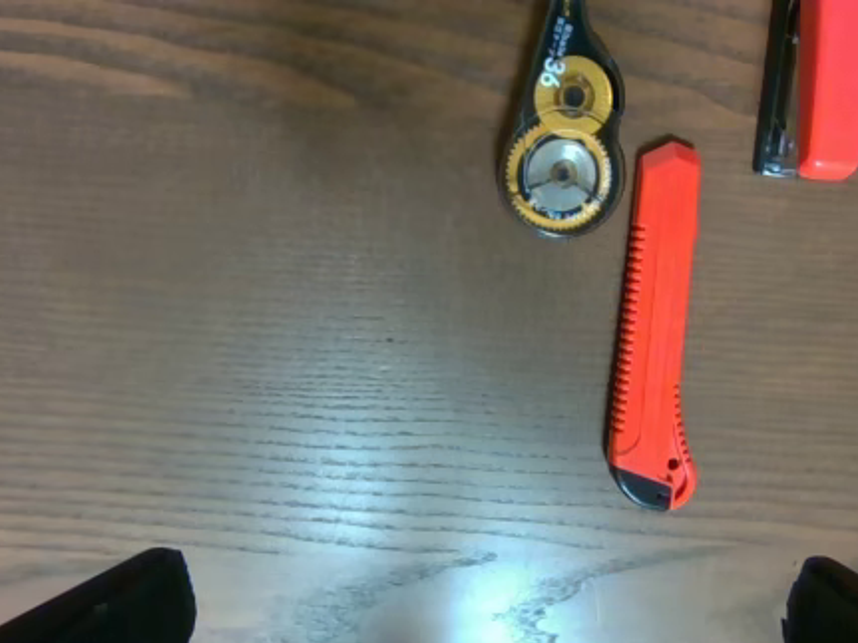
If the camera panned left, would the stapler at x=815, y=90's distance from the centre of the view grow?
=> Yes.
Would the stapler survive a crop that discards the right half of the image?
=> No.
